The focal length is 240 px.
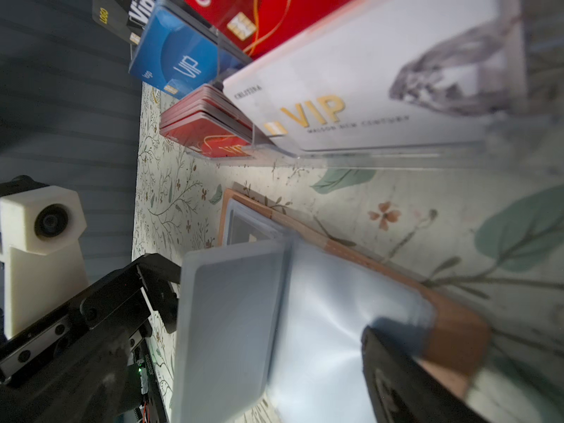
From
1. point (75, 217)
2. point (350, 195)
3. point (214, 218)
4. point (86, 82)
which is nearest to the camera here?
point (350, 195)

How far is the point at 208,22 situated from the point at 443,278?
130 millimetres

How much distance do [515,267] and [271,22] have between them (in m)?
0.104

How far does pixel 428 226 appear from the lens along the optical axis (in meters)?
0.092

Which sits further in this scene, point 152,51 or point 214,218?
point 214,218

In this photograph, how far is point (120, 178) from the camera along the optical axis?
548mm

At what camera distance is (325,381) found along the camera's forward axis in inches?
4.54

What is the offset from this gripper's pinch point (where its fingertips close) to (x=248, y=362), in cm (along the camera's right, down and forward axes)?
(-0.3, 2.5, 2.9)

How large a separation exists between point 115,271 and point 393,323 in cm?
19.7

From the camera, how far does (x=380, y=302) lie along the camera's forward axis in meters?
0.100

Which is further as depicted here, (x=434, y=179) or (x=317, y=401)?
(x=317, y=401)

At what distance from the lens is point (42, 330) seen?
0.133 m

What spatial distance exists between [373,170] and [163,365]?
0.391 meters

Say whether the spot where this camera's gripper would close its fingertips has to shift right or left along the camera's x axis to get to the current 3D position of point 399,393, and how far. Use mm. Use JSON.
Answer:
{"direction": "right", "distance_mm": 50}

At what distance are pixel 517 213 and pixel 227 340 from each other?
0.110 m

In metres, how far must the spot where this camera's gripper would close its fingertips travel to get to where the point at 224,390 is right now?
0.041

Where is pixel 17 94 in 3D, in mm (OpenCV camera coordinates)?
(-523, -217, 391)

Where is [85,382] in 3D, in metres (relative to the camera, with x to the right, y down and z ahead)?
(-0.057, 0.047, 0.062)

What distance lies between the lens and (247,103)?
0.101 m

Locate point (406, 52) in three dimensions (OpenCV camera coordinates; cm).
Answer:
(2.7, -3.4, 5.8)

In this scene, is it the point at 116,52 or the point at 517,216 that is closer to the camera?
the point at 517,216

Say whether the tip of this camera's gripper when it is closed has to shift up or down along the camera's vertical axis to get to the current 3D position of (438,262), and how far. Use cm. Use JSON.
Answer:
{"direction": "up", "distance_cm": 3.2}

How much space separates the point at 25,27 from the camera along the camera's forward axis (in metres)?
0.379

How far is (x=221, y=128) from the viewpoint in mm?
114

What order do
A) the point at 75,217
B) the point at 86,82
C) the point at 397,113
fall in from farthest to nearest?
the point at 86,82 → the point at 75,217 → the point at 397,113

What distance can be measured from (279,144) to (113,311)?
167 mm

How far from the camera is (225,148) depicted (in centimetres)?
15.3
